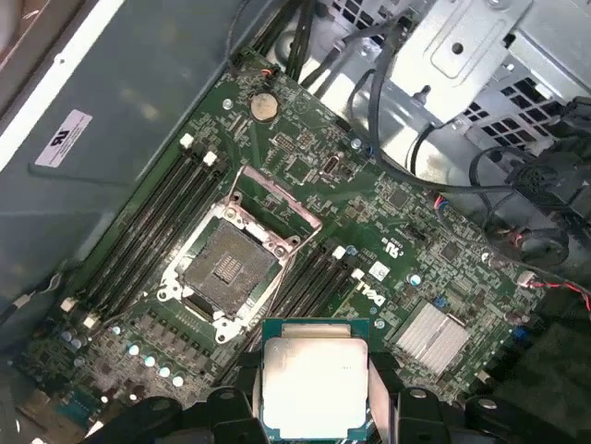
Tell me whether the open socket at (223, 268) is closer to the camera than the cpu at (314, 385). No.
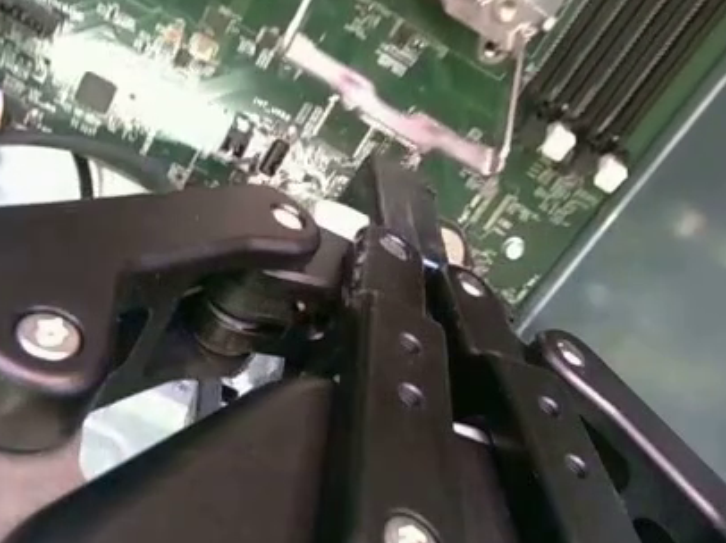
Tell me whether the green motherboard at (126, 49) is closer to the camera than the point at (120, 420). No.
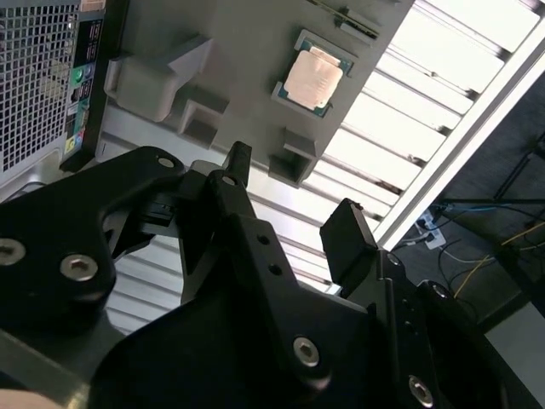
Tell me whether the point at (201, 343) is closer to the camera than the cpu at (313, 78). Yes.
